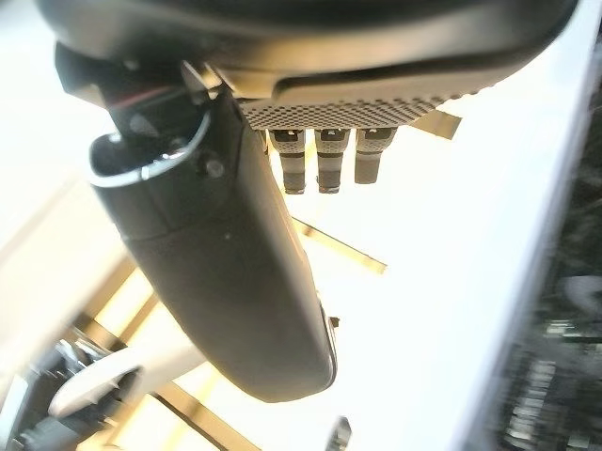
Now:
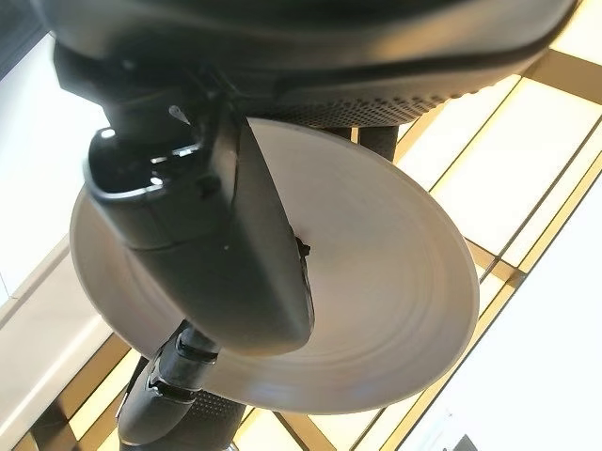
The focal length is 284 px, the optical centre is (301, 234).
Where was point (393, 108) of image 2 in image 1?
on the gripper
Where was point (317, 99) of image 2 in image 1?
on the gripper
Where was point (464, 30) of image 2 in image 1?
on the gripper
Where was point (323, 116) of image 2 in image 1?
on the gripper
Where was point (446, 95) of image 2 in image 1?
on the gripper
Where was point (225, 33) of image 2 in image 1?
on the gripper
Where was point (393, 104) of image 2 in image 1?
on the gripper
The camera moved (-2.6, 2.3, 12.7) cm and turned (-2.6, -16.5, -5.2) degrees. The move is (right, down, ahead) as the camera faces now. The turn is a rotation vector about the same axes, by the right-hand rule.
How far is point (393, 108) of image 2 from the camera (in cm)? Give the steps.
Same point in image 1: it moves with the camera, so can't triangulate
Depth by eye ≈ 6.7 cm
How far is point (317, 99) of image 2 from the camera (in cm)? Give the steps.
Same point in image 1: it moves with the camera, so can't triangulate
Depth by eye ≈ 5.8 cm
